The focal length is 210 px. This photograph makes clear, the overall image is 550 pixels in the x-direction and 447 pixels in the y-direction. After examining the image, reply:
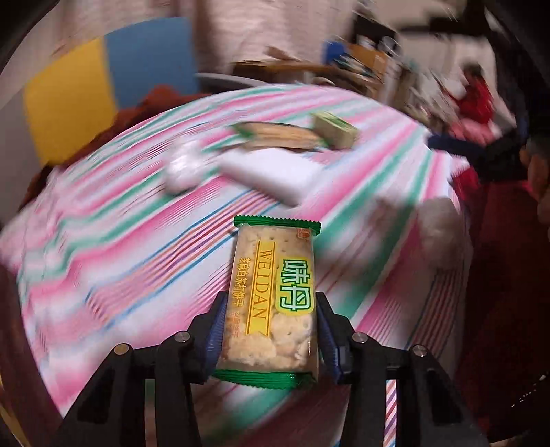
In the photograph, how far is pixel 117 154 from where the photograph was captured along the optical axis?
0.247 metres

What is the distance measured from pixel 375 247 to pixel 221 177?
0.162m

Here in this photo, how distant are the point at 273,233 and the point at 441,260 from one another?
0.503ft

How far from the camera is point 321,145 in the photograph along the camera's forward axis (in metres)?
0.261

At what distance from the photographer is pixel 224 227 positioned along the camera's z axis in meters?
0.168

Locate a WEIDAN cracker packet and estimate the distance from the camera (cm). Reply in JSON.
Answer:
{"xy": [272, 303], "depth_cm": 10.7}

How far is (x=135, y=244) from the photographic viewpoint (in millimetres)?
153

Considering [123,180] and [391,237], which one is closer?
[391,237]

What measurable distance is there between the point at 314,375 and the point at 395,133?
43.6 cm

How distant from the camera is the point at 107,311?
0.371 ft

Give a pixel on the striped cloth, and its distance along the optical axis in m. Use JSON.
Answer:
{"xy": [120, 258], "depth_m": 0.142}

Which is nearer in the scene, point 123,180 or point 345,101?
point 123,180

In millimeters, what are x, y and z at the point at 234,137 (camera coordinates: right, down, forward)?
(-49, -143, 265)

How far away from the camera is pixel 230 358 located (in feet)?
0.296

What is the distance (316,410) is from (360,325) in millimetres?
61

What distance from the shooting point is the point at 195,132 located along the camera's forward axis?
0.902ft

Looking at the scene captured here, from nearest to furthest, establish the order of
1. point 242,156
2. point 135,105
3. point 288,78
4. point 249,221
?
point 249,221 < point 242,156 < point 135,105 < point 288,78

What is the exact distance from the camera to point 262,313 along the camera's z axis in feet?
0.339

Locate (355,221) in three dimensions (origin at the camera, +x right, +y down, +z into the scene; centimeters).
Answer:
(7.6, -1.7, 17.7)
